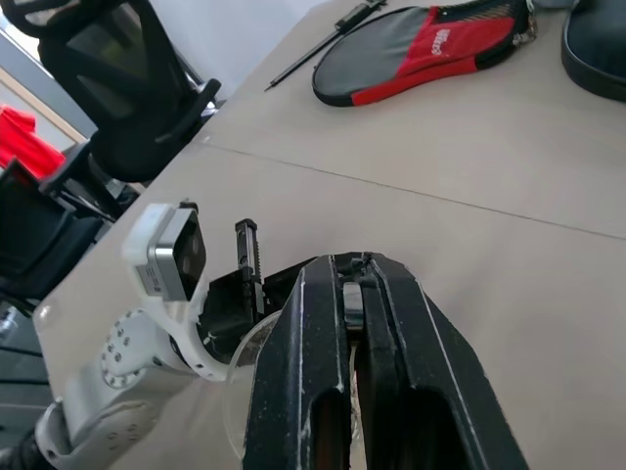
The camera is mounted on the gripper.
The spot at (169, 366) is at a depth of 24 cm.
Of the two, the spot at (181, 367) and the spot at (101, 102), the farther is the spot at (101, 102).
Taking depth into account, the spot at (57, 430) and the spot at (101, 102) are 102 cm apart.
The image puts the spot at (320, 89) at a depth of 51 cm.
